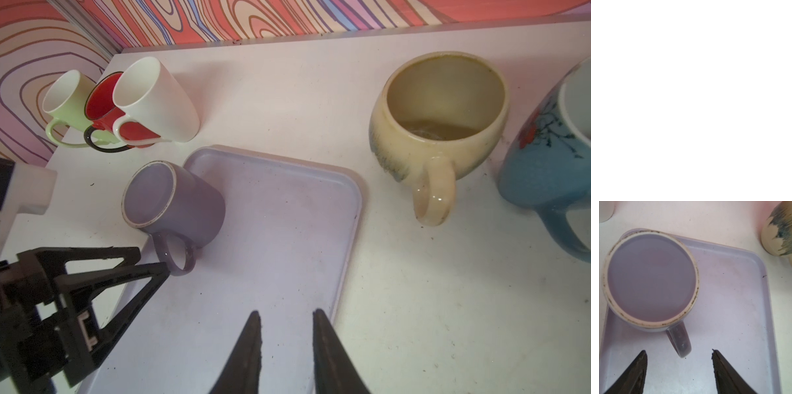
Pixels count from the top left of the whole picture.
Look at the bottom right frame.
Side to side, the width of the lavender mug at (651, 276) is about 2.9 in.
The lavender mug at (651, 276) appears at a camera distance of 3.4 in.
